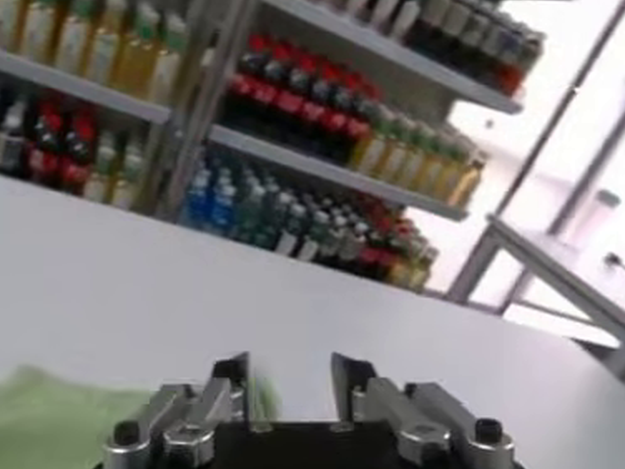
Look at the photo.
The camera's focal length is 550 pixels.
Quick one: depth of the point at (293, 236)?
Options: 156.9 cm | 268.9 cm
156.9 cm
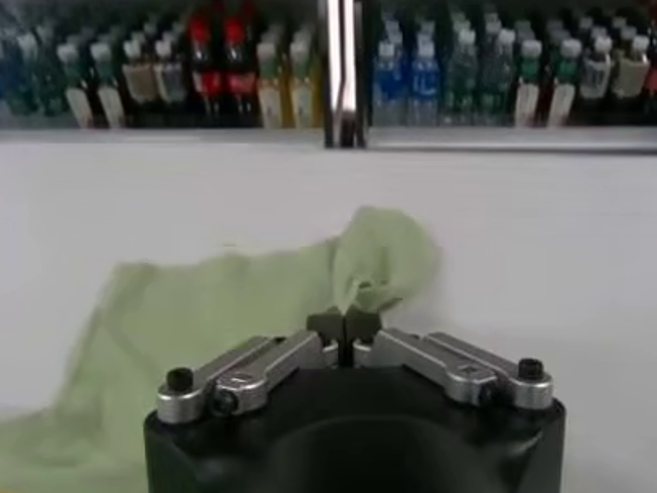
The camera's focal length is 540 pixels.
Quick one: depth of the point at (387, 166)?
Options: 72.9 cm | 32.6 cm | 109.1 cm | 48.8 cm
32.6 cm
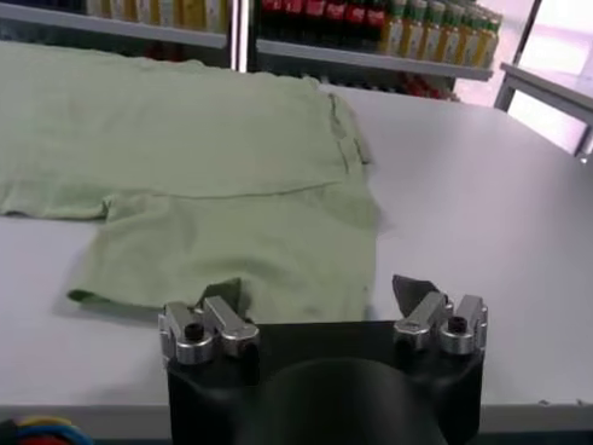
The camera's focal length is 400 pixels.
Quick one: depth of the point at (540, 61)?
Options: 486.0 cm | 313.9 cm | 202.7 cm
202.7 cm
